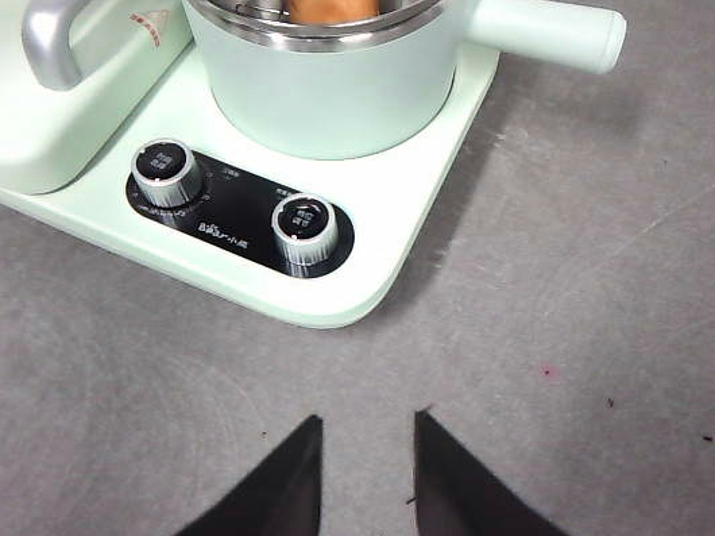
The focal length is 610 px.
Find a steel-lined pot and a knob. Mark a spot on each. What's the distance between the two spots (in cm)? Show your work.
Steel-lined pot: at (315, 91), depth ≈ 30.7 cm
Knob: at (167, 174), depth ≈ 32.4 cm
Gap in the image plane ≈ 8.9 cm
Depth gap = 32.4 - 30.7 = 1.7 cm
Distance = sqrt(gap in the image plane^2 + depth gap^2) = sqrt(8.9^2 + 1.7^2) = 9.1 cm
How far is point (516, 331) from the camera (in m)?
0.362
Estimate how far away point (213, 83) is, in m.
0.351
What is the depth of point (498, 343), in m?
0.359
